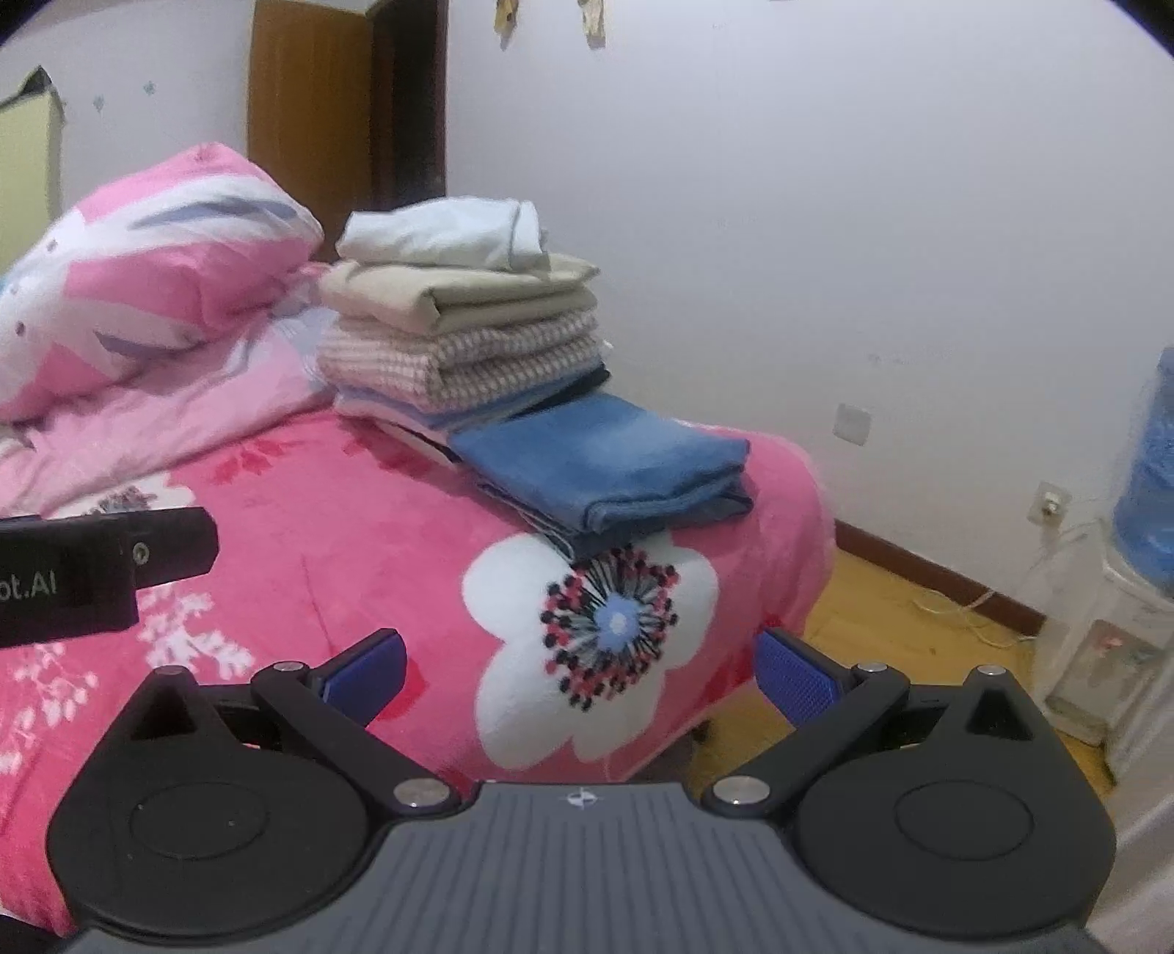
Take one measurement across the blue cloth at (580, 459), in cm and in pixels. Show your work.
Actual span ≈ 21.4 cm
Edge pixels: (483, 427), (710, 503)
Span in pixels = √((710 − 483)² + (503 − 427)²) = 239 px
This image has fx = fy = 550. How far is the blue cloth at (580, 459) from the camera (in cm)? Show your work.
Depth = focal length × actual span ÷ span in pixels = 550 × 21.4 ÷ 239 = 49.2 cm
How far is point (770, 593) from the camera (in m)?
0.526
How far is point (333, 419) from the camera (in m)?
0.693
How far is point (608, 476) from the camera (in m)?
0.435
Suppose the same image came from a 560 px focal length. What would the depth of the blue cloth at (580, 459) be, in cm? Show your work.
Depth = focal length × actual span ÷ span in pixels = 560 × 21.4 ÷ 239 = 50.1 cm
